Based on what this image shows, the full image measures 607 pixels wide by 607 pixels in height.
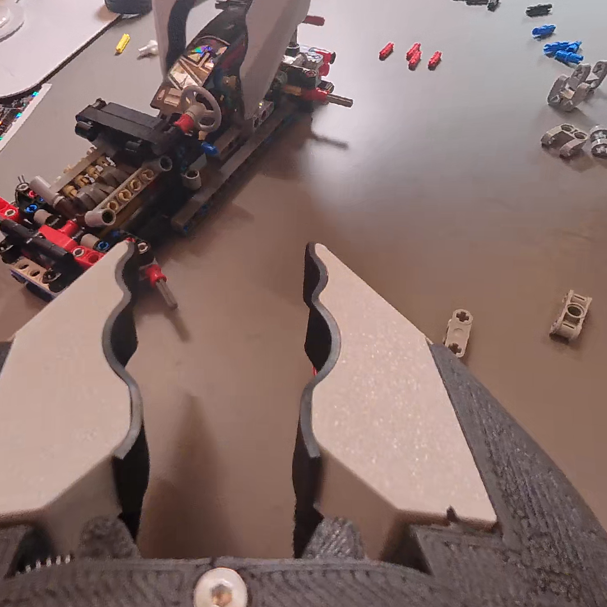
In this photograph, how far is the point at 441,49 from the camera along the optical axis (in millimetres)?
331

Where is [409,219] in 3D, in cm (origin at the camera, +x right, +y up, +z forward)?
(5.0, 4.3, 24.0)

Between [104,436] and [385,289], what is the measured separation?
0.16 metres

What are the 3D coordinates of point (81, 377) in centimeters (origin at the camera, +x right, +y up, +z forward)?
(-4.1, -1.4, 7.8)

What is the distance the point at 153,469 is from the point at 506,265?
7.00 inches

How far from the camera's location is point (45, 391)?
74mm

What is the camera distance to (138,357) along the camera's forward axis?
0.614 ft

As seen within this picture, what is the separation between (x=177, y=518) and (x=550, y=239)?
20.5 cm

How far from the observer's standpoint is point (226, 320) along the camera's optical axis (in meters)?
0.20

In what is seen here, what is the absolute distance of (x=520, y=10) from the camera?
36.2 cm

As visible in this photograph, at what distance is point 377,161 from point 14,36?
32.3 cm

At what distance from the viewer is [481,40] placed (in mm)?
338

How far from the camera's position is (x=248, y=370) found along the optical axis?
187 mm

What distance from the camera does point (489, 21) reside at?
1.160 feet

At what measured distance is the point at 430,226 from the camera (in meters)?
0.24

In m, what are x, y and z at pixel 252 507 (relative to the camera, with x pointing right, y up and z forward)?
(-0.019, -0.071, 0.159)
